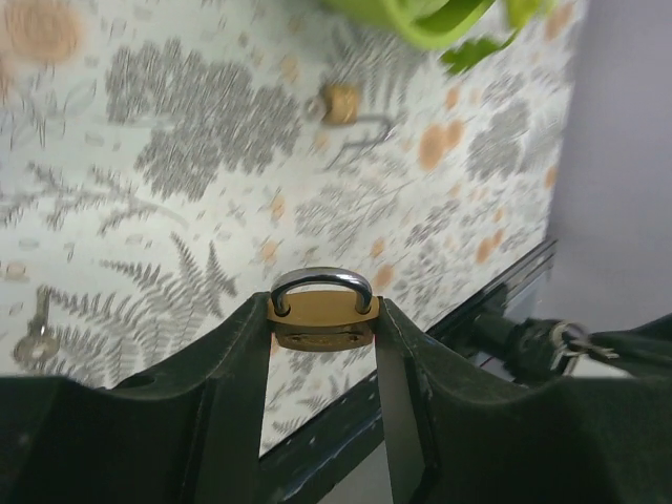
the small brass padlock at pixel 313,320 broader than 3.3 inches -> no
